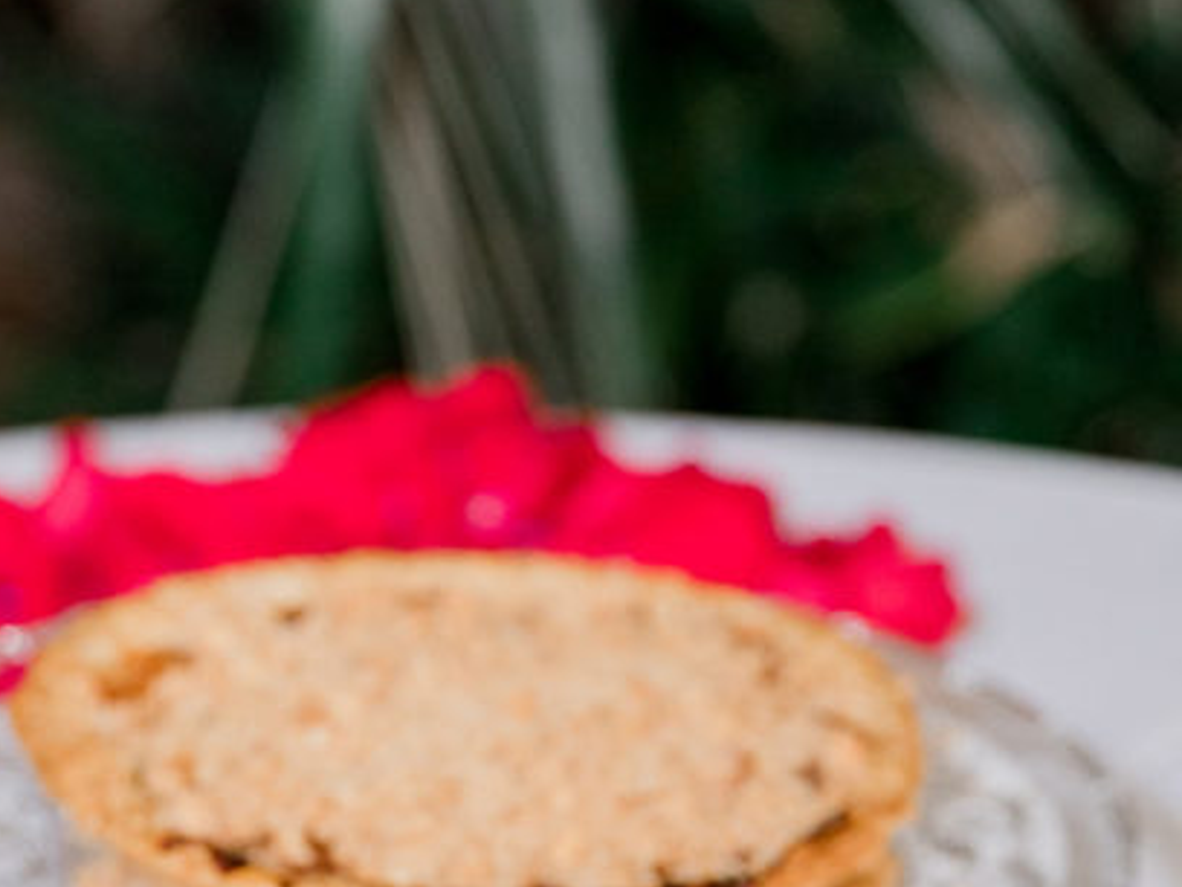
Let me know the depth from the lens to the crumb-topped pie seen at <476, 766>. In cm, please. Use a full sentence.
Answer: The depth of the crumb-topped pie seen at <476, 766> is 121 cm.
